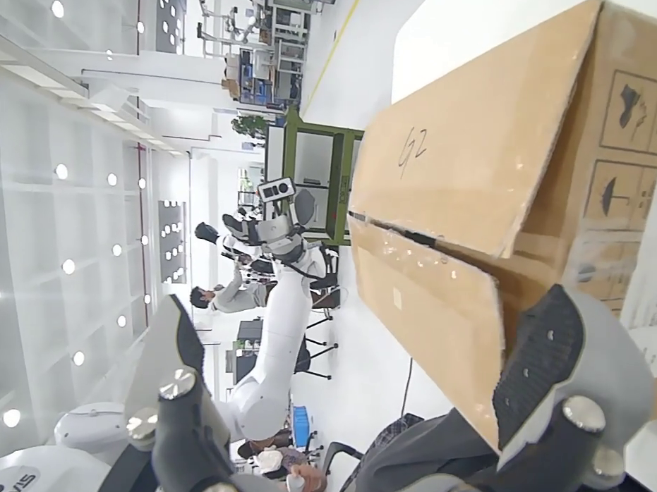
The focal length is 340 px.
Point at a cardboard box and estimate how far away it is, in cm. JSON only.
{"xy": [596, 154], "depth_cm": 14.5}
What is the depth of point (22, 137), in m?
4.23
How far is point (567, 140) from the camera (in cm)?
14.8
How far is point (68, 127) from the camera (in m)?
4.96
